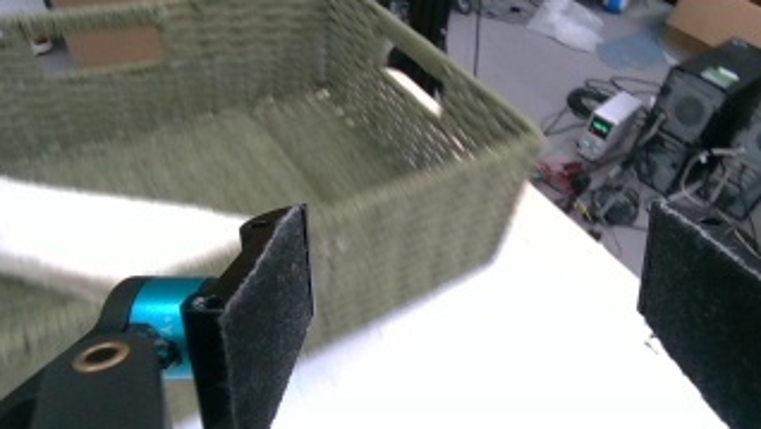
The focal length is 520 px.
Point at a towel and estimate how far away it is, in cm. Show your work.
Pixel: (65, 238)
Edge pixels: (66, 290), (81, 193)
Span in pixels = sqrt((81 - 66)^2 + (290 - 193)^2) = 98 px
True span ≈ 6.4 cm
Depth = focal length * true span / span in pixels = 520 * 6.4 / 98 = 34.0 cm
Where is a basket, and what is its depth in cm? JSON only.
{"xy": [266, 121], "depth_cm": 47.0}
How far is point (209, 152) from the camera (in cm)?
43.1
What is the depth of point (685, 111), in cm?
140.2
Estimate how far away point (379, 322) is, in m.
0.34
